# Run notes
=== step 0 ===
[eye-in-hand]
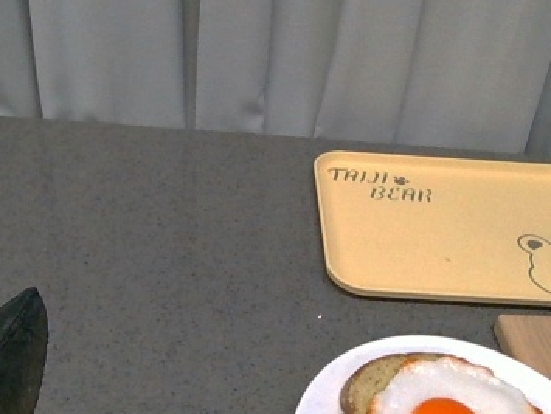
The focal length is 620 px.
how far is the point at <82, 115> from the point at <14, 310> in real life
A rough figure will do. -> approx 69 centimeters
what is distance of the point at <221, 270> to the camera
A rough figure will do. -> Depth: 53 centimeters.
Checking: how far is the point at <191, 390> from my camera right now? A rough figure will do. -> 42 centimeters from the camera.
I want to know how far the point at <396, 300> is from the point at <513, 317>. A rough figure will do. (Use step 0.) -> It's about 9 centimeters.
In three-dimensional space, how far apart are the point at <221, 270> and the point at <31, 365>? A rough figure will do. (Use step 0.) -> 44 centimeters or so.
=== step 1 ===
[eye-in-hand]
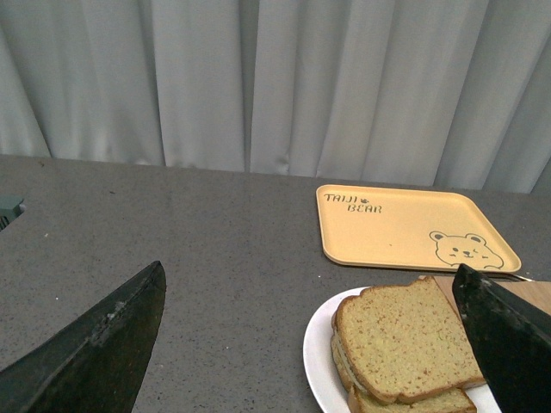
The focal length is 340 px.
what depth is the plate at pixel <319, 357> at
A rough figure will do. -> Maybe 36 centimeters.
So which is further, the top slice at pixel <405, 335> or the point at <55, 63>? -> The more distant is the point at <55, 63>.
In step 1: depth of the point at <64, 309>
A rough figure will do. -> Roughly 42 centimeters.
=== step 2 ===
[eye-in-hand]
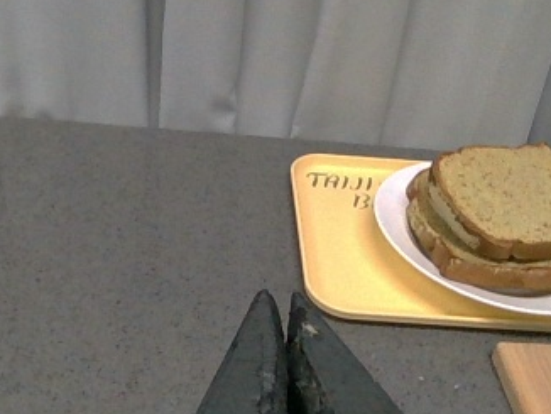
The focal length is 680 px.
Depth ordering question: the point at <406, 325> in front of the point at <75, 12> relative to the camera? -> Yes.
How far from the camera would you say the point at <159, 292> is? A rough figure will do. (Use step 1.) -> 9 centimeters or so.
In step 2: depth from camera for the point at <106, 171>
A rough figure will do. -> That's 64 centimeters.
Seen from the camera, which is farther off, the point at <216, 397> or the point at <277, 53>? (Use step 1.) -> The point at <277, 53>, it's more distant.
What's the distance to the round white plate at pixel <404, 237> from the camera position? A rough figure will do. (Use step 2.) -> Depth: 57 centimeters.
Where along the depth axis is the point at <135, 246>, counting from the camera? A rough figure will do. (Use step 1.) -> Around 53 centimeters.
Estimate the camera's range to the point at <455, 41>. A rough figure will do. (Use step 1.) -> Somewhere near 58 centimeters.
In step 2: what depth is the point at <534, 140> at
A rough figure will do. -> It's roughly 78 centimeters from the lens.
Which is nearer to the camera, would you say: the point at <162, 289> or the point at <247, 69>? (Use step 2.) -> Looks like the point at <162, 289>.
